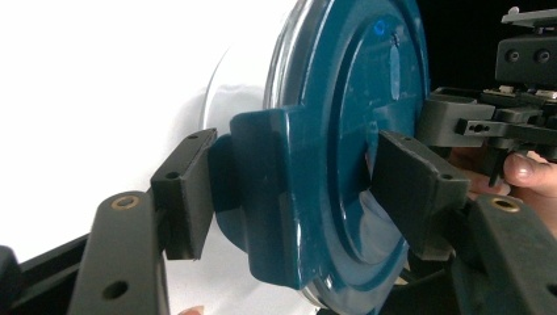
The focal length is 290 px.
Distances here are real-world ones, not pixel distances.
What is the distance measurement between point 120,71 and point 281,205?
10.0 centimetres

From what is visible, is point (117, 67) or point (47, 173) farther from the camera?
point (117, 67)

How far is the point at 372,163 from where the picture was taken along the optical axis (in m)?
0.116

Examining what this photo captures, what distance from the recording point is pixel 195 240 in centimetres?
7.9

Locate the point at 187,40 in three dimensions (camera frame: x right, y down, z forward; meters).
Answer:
(-0.052, -0.066, 0.160)

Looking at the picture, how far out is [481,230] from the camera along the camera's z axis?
0.063 metres

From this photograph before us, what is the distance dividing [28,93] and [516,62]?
0.290m

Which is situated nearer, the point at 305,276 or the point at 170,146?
the point at 305,276

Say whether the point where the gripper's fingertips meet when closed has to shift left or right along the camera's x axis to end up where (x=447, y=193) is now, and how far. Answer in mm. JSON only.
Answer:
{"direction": "right", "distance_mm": 40}

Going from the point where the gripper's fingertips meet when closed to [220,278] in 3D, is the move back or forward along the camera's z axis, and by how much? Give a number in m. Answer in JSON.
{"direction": "forward", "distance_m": 0.032}

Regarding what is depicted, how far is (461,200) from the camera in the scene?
0.076 metres

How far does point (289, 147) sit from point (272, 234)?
28mm

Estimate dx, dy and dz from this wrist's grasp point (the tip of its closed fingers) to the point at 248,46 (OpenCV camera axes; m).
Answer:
(-0.025, -0.073, 0.090)

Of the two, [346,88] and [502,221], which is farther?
[346,88]

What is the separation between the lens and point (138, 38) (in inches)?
5.42

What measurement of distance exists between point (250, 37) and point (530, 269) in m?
0.195

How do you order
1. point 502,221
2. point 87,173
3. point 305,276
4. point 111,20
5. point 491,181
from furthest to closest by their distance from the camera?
point 491,181 > point 111,20 > point 87,173 > point 305,276 > point 502,221

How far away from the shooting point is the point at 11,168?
0.304 feet

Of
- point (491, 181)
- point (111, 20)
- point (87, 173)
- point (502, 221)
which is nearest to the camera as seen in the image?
point (502, 221)

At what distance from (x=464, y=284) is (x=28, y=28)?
0.162 metres

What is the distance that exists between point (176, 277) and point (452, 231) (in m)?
0.108

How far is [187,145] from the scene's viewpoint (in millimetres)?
94

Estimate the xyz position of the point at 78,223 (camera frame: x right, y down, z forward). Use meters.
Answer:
(-0.073, 0.024, 0.102)

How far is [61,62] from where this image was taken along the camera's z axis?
0.111 m

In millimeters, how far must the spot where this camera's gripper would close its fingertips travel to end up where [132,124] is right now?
73

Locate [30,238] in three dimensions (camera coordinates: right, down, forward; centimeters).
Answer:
(-8.1, 2.6, 9.2)

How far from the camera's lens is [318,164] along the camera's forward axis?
88 mm
